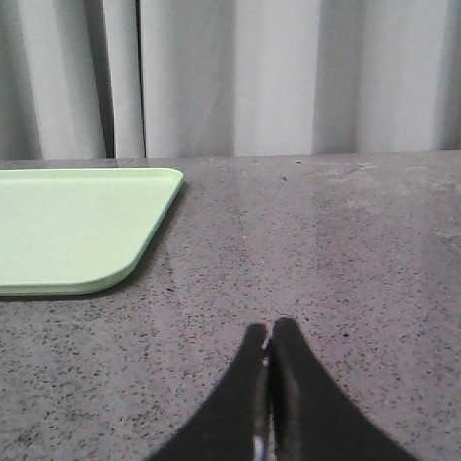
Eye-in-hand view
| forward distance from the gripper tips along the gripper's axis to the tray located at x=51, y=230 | 294 millimetres |
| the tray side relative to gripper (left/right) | left |
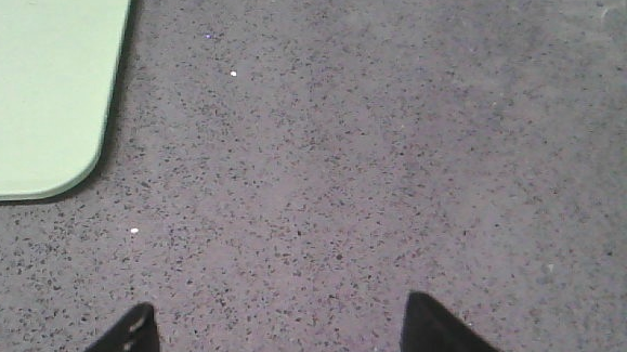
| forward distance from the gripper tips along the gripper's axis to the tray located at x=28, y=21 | 340 millimetres |
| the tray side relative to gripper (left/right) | left |
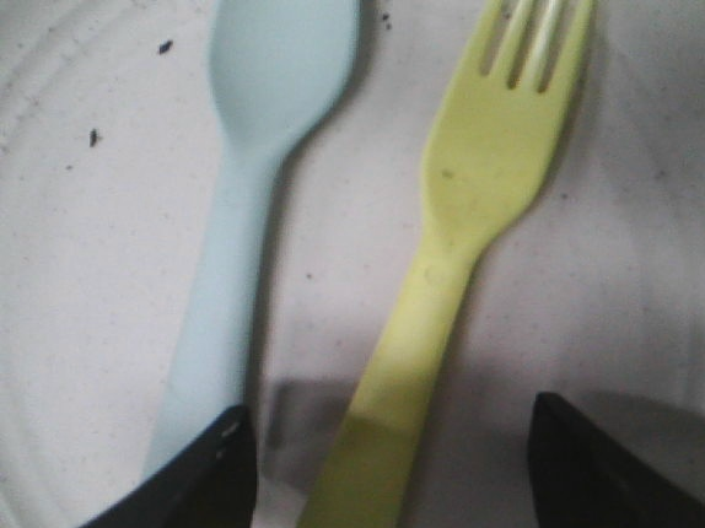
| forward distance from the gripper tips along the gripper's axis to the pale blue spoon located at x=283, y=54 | 30 millimetres |
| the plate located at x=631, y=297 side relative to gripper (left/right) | right |
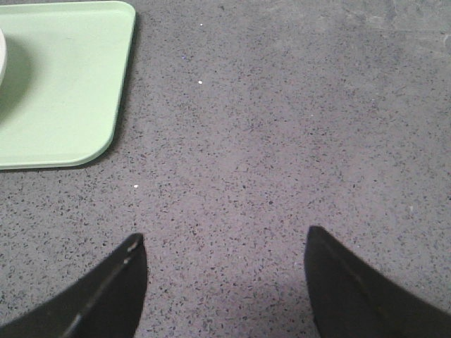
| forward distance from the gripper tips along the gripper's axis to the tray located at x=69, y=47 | 342 millimetres |
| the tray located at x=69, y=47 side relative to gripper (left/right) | left |
